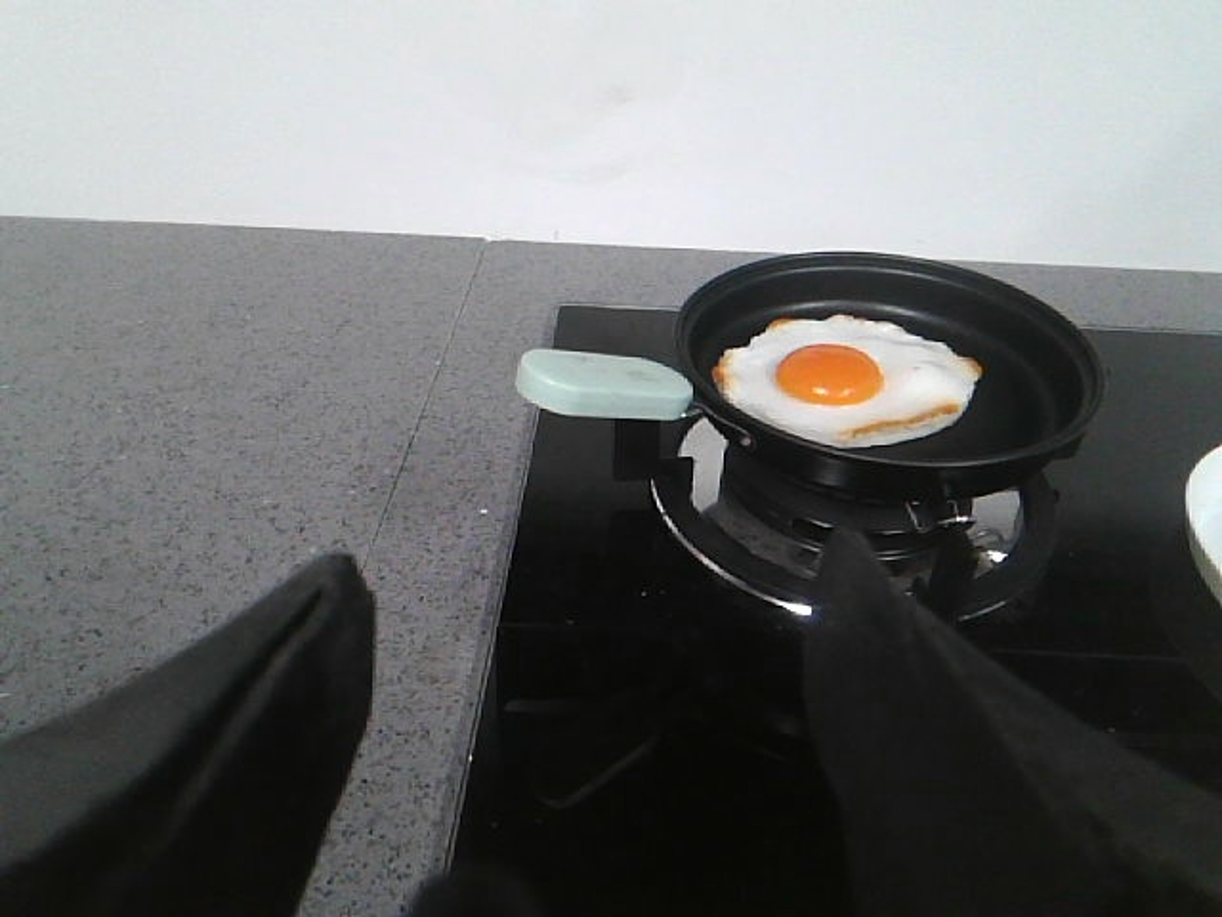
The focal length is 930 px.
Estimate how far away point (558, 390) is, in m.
0.297
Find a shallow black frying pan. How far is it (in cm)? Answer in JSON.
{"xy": [1037, 396], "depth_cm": 38.4}
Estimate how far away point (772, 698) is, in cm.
33.8
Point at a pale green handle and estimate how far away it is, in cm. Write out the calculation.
Location: (575, 383)
Opposite edges: (516, 377), (691, 395)
Span in pixels = √((691 - 516)² + (395 - 377)²) = 176 px
True span ≈ 6.1 cm
Depth = focal length × true span / span in pixels = 930 × 6.1 / 176 = 32.2 cm
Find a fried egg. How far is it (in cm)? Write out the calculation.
Location: (842, 381)
Opposite edges: (718, 361), (969, 401)
Span in pixels = √((969 - 718)² + (401 - 361)²) = 254 px
True span ≈ 10.1 cm
Depth = focal length × true span / span in pixels = 930 × 10.1 / 254 = 37.0 cm
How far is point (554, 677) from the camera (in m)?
0.343
